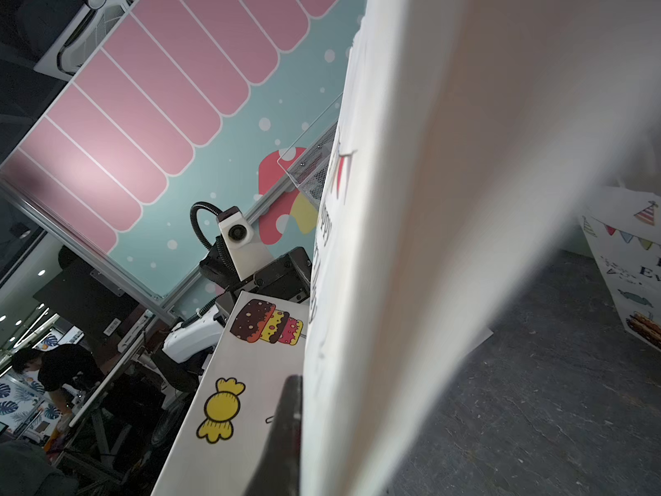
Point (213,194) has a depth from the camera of 73.8 cm.
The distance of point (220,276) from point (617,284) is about 51.9 cm.
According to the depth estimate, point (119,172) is 66.8 cm from the camera.
